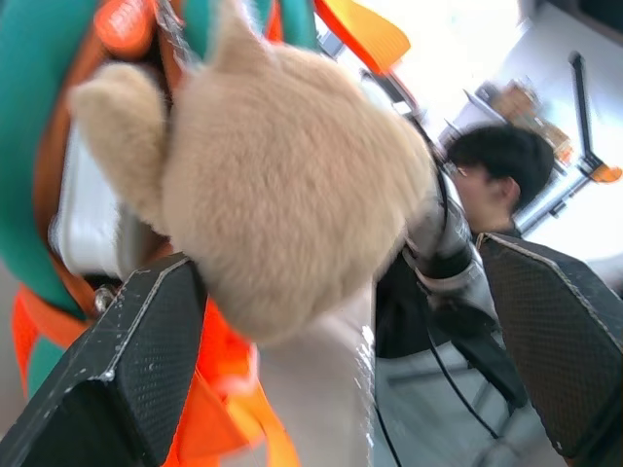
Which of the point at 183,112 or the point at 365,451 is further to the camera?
the point at 365,451

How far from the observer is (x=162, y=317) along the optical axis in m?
0.070

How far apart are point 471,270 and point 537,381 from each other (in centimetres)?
36.7

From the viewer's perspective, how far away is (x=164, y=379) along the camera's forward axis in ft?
0.233

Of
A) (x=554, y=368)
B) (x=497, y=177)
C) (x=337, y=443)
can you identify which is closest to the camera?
(x=554, y=368)

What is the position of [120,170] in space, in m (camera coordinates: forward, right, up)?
(0.089, -0.044, 0.015)

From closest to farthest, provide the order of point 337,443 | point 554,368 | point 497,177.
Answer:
point 554,368
point 337,443
point 497,177

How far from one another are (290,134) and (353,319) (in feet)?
1.265

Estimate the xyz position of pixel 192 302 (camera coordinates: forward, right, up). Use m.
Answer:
(0.085, -0.026, -0.015)

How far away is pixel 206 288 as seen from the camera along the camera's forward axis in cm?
9.0

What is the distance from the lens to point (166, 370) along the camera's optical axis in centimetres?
7.1

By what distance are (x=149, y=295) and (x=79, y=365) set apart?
15mm

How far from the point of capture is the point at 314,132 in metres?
0.087

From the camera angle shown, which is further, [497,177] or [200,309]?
[497,177]

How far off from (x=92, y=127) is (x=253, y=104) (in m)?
0.036

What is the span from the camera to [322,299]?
0.089 m

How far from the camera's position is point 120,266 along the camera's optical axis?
0.338 ft

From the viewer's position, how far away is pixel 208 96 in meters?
0.090

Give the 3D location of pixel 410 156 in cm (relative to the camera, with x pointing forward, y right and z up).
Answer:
(9.4, 2.4, 1.9)

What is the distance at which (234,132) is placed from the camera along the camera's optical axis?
8.7 centimetres

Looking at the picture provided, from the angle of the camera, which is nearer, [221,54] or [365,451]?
[221,54]
